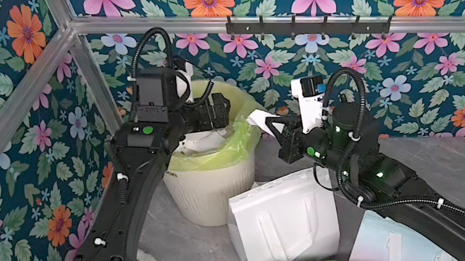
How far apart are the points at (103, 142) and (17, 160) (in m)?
0.375
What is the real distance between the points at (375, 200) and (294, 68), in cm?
61.1
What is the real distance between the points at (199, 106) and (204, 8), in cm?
34.5
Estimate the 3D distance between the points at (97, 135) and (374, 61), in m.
0.828
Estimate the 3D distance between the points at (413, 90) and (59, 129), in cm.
96.1
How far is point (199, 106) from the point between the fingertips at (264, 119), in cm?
12.4
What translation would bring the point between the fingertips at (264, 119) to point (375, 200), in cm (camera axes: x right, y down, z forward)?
17.6, 14.3, -14.6
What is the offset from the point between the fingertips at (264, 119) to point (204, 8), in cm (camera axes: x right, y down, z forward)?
-15.8, -29.8, 20.9
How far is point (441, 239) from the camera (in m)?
0.520
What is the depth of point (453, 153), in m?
1.203
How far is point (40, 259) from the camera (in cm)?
88.2
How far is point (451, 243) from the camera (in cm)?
50.9
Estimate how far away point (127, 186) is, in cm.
52.2
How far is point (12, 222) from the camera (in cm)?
79.5
